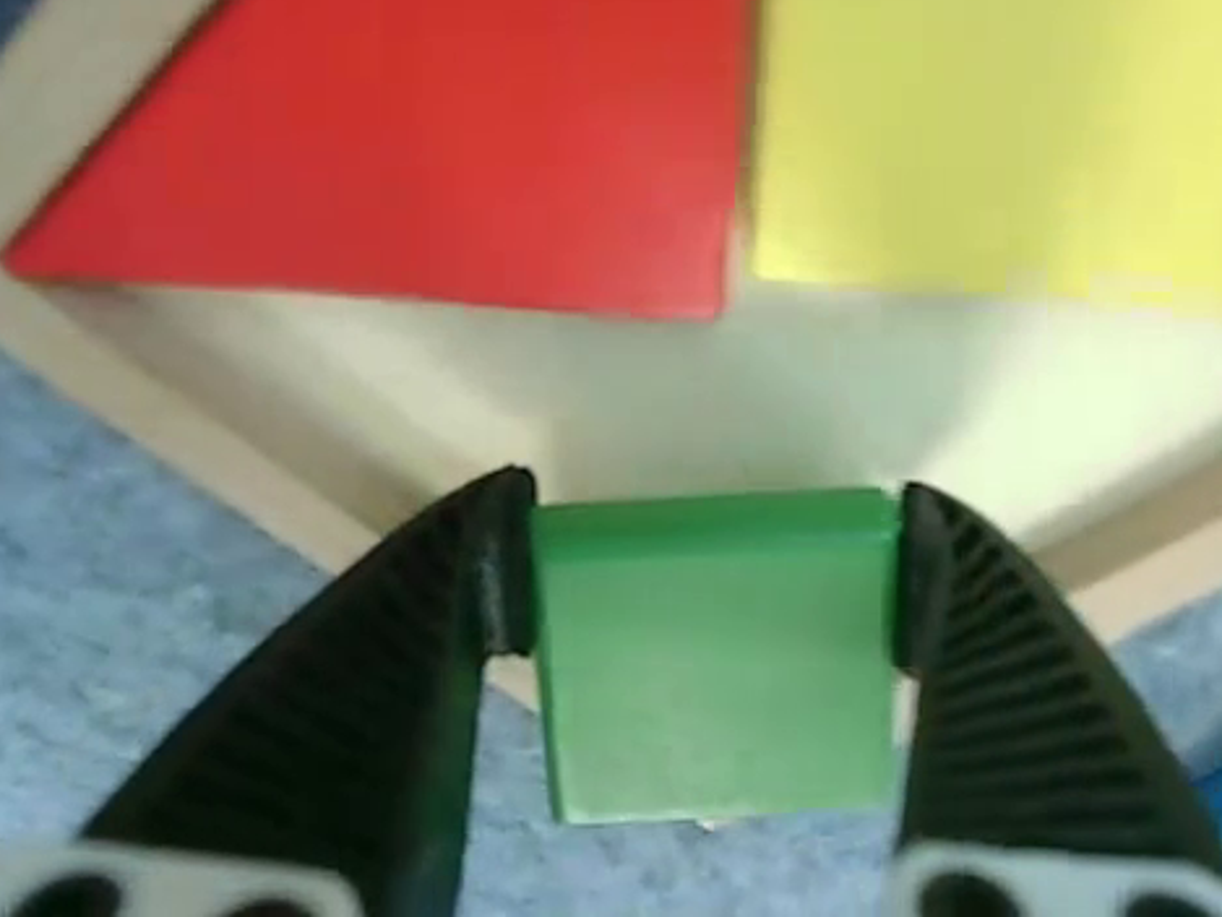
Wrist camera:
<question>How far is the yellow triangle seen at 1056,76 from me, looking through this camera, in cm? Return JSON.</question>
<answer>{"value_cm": 9.5}</answer>
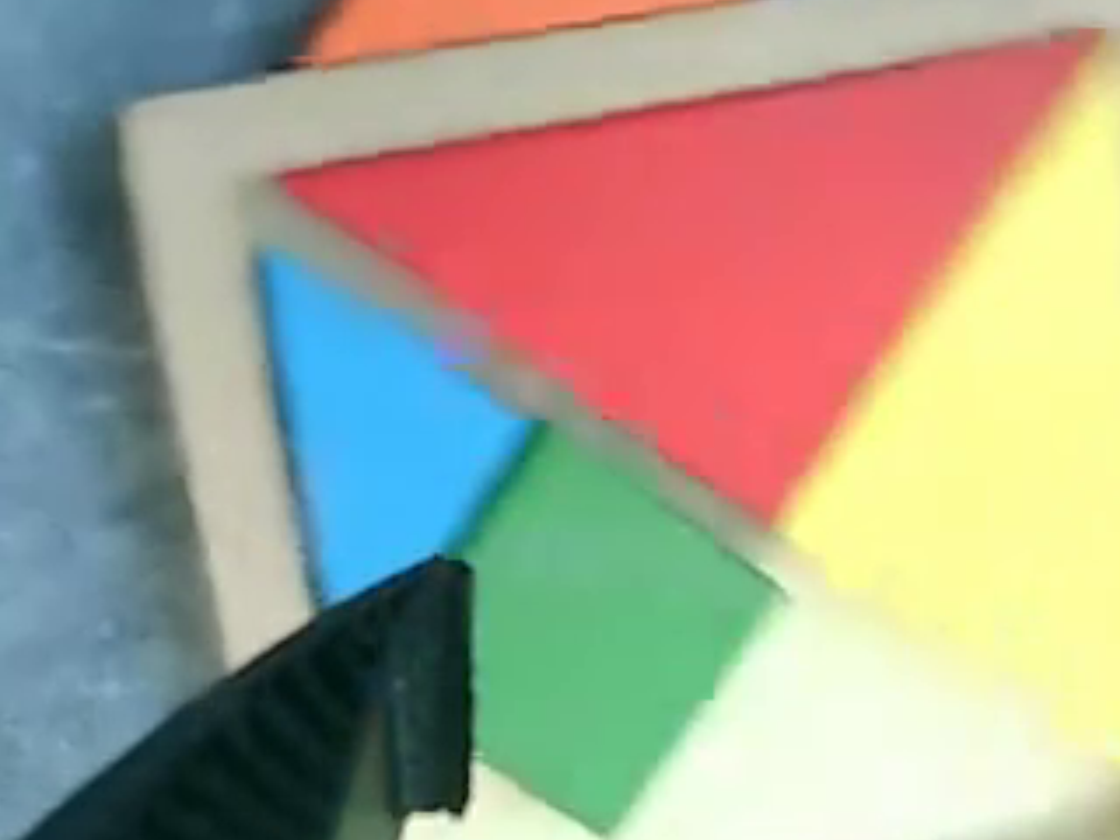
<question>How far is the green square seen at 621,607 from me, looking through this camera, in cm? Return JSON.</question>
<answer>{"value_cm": 17.7}</answer>
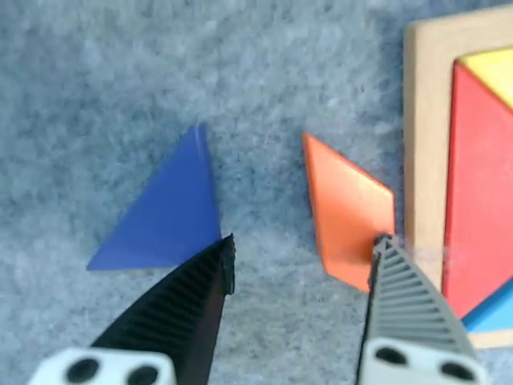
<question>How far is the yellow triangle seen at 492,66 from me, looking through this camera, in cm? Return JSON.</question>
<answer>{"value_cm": 9.0}</answer>
